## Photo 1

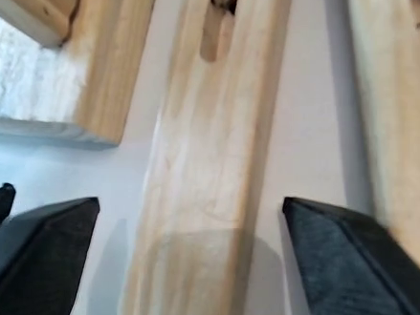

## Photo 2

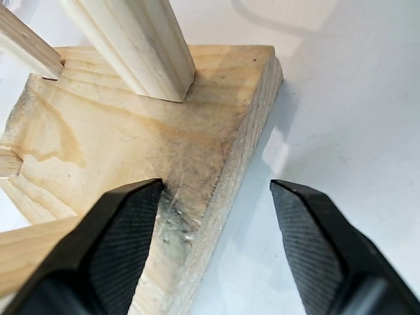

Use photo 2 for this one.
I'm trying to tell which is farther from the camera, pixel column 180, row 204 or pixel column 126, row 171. Pixel column 126, row 171.
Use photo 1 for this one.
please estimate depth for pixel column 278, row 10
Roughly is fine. 111 millimeters.
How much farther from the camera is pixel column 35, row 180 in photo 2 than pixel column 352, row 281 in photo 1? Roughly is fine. 93 millimeters.
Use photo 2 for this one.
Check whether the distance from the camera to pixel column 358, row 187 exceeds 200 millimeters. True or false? False.
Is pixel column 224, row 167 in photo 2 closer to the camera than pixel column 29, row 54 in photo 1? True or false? True.
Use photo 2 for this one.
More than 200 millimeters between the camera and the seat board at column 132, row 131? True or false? False.
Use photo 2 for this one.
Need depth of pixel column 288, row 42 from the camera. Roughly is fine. 125 millimeters.
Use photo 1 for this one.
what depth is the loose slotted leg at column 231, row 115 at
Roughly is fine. 102 millimeters.
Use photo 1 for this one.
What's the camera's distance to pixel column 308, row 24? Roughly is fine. 125 millimeters.
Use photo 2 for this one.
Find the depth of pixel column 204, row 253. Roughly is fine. 105 millimeters.
